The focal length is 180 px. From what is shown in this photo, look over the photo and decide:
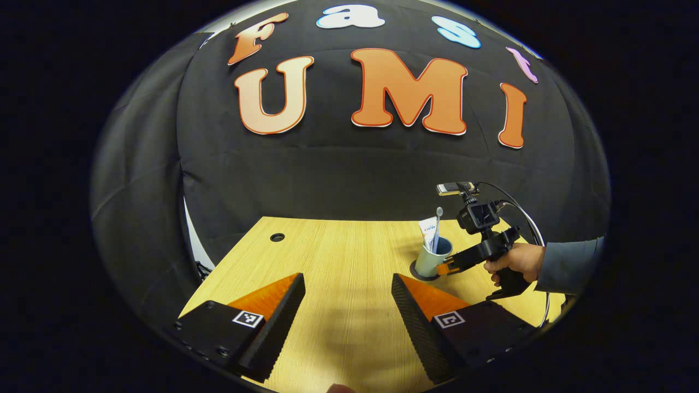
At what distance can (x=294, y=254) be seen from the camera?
19.57 inches

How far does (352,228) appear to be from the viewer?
634 mm

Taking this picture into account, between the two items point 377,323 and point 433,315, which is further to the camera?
point 377,323

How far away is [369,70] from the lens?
0.385 m

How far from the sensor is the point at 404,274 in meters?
0.410

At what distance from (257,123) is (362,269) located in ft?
2.137

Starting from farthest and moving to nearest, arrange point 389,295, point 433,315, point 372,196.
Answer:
point 372,196, point 389,295, point 433,315

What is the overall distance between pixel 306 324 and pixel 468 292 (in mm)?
400

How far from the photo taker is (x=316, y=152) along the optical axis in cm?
56.2

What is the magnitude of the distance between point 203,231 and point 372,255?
3.258ft

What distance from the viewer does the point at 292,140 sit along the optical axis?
1.780ft

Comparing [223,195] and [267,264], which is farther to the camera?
[223,195]

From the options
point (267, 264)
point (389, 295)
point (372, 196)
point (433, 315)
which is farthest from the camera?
point (372, 196)

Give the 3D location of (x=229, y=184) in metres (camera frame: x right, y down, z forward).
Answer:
(-0.547, -0.080, 0.665)

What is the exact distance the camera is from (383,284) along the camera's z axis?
15.12 inches

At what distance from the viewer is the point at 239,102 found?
0.467 m

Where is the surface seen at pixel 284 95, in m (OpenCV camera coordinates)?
(-0.214, -0.395, 0.457)

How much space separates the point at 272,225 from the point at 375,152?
50.9 centimetres

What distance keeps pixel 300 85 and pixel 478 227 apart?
2.074 ft

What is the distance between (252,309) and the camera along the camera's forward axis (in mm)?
75

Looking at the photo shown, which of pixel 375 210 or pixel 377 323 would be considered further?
pixel 375 210

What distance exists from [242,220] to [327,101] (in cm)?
74.8

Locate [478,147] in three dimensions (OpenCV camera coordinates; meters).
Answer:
(0.468, -0.215, 0.475)
